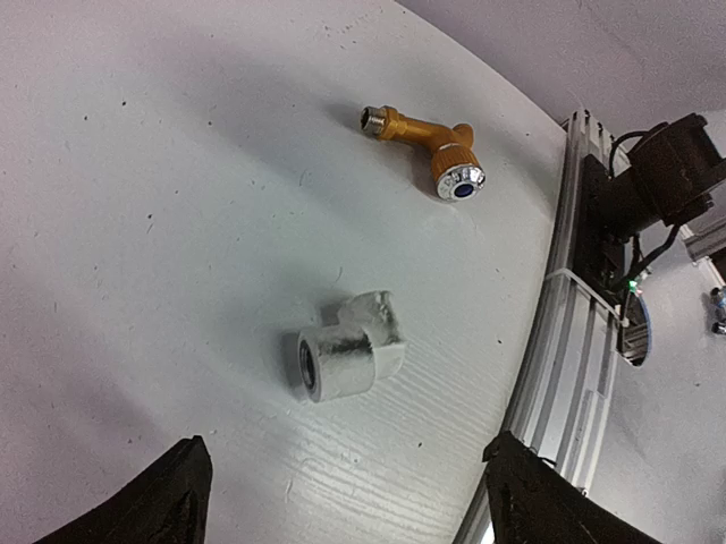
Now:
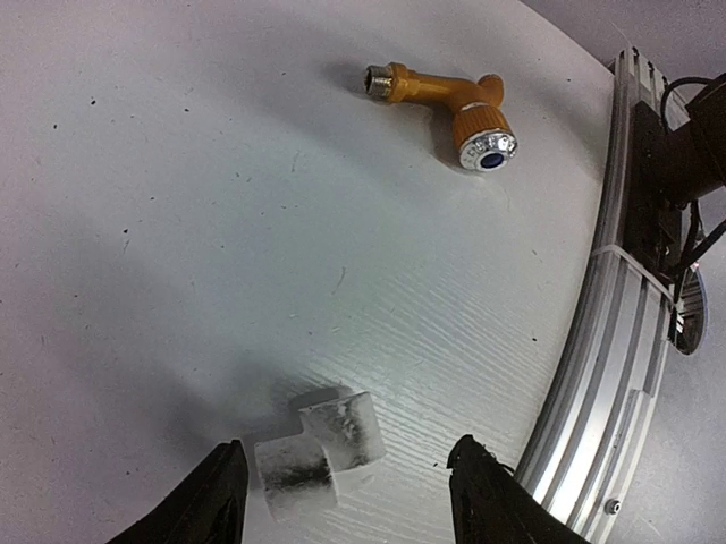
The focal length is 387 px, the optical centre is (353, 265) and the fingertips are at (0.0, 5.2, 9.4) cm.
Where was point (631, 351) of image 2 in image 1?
[584, 359]
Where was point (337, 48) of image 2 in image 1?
[337, 90]
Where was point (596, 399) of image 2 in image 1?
[556, 396]
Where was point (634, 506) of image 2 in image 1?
[600, 497]
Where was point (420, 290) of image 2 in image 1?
[403, 292]
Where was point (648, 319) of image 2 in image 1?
[597, 332]
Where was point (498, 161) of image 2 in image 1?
[469, 191]
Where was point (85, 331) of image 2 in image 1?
[103, 300]
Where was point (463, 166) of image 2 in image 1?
[439, 194]
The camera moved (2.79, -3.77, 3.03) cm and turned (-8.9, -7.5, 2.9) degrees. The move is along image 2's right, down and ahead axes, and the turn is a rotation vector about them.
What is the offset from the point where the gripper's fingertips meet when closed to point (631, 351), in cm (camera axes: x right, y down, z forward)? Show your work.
Same point in image 1: (584, 359)
Lens distortion: too large to triangulate
Depth ≈ 22.4 cm
Right of the camera ≈ 20.0 cm
Down from the camera ≈ 6.2 cm
Offset = (right, down, depth) - fingertips = (20.0, 6.2, 22.4) - (0.0, 5.2, 9.4) = (20.0, 1.0, 13.0) cm
Between the fingers? no
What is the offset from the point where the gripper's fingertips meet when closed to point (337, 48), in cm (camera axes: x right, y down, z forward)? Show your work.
Same point in image 1: (337, 90)
Lens distortion: large, but it has little effect on this depth
Corrected for the turn = (337, 90) rotated by (8.9, 7.5, -2.9) degrees = (377, 11)
Parallax in x = 377 - 337 = 40 px
Pixels from centre = 377 - 353 = 24 px
Depth = (focal length * move right - pixels from centre * move ahead) / parallax = (387 * 2.79 - 24 * 3.03) / 40 = (1079.73 - 72.72) / 40 = 1007.01 / 40 = 25.2 cm
Right of the camera ≈ -1.2 cm
Down from the camera ≈ -15.9 cm
Offset = (right, down, depth) - fingertips = (-1.2, -15.9, 25.2) - (0.0, 5.2, 9.4) = (-1.2, -21.1, 15.8) cm
Between the fingers? no
